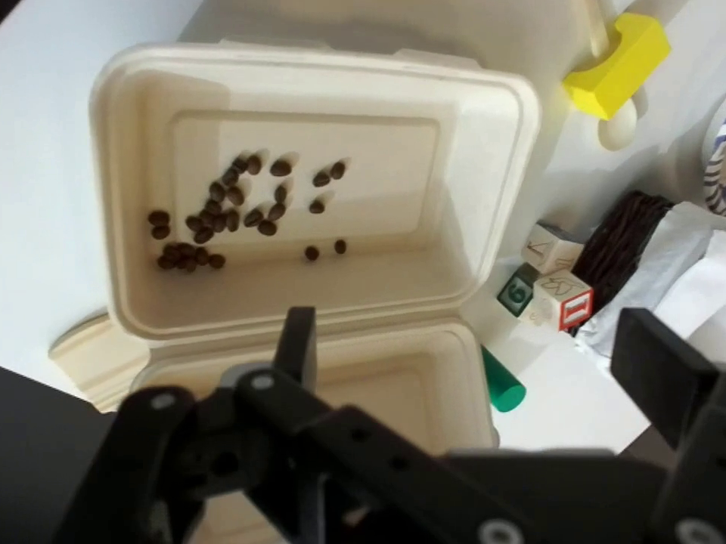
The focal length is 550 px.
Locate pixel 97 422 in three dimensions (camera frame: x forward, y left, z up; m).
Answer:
(0.366, 0.176, -0.100)

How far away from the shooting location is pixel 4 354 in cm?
31.7

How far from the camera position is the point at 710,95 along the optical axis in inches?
17.71

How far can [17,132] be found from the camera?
0.268 m

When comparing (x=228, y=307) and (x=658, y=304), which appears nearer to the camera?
(x=228, y=307)

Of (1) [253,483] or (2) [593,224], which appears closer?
(1) [253,483]

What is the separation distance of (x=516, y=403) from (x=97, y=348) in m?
0.319

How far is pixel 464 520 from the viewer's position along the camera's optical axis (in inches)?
2.78

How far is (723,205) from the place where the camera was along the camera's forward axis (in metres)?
0.482

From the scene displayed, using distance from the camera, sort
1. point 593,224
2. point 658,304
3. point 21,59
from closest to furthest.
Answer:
point 21,59, point 658,304, point 593,224

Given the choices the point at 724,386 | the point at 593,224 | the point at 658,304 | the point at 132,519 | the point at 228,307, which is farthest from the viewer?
the point at 593,224

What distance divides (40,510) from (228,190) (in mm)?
275

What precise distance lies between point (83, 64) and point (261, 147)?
0.095 meters

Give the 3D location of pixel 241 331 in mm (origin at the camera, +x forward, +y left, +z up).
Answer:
(315, 69, -34)

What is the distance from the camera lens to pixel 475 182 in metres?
0.365

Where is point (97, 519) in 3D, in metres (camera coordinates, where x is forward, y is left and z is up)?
(0.080, 0.038, -0.036)

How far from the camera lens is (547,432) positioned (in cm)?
61.4

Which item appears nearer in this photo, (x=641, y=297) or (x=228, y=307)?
(x=228, y=307)

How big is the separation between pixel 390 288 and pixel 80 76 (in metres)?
0.212

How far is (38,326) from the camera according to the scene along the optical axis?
317mm

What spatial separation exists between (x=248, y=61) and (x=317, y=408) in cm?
19.0

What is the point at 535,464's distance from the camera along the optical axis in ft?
0.308

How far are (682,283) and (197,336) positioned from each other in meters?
0.330
